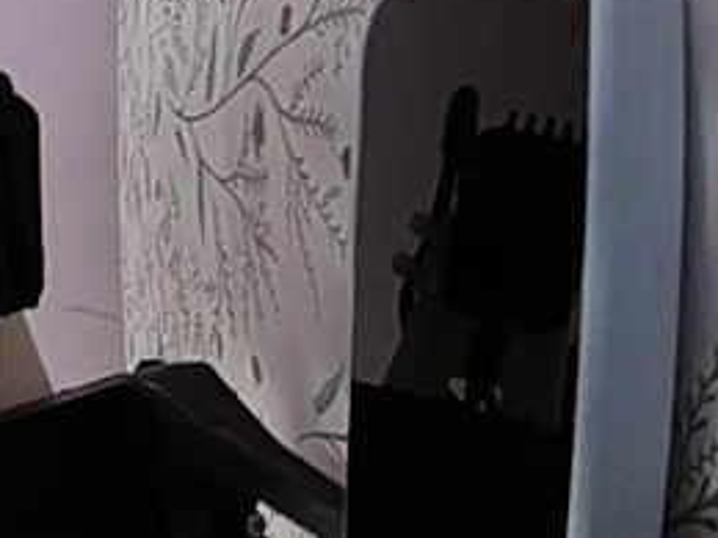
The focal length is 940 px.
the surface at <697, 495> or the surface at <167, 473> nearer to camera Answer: the surface at <697, 495>
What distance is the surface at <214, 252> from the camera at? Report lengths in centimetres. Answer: 34.8 cm
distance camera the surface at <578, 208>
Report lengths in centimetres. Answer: 9.6 cm
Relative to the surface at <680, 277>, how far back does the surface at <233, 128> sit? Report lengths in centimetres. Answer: 20.3 cm
